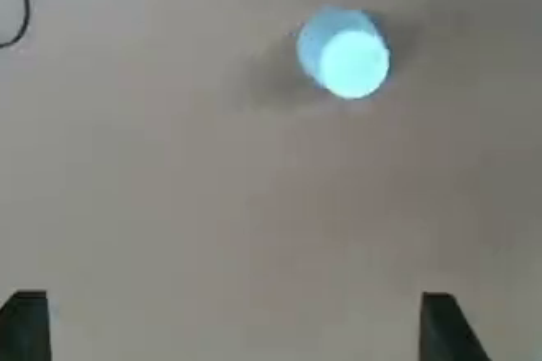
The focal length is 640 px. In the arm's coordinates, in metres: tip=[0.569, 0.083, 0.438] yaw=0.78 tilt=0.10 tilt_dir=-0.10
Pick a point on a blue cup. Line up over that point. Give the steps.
Blue cup: at (344, 54)
Spot straight below the gripper: (239, 54)
Gap right in the image ≈ 0.084 m
Gap up in the image ≈ 0.010 m
Image right, in the arm's axes = (cos(yaw), sin(yaw)) = (cos(0.78), sin(0.78)) = (0.711, 0.703)
Image up, in the arm's axes = (-sin(yaw), cos(yaw)) = (-0.703, 0.711)
Move = gap right * image right + gap up * image up = 0.084 * (0.711, 0.703) + 0.010 * (-0.703, 0.711) = (0.053, 0.066) m
Goal = tip + move = (0.569, 0.083) + (0.053, 0.066) = (0.622, 0.149) m
Distance to move = sqrt(0.053^2 + 0.066^2) = 0.085 m
Lined up to begin with (within 0.02 m)? 0.085 >= 0.02, so no
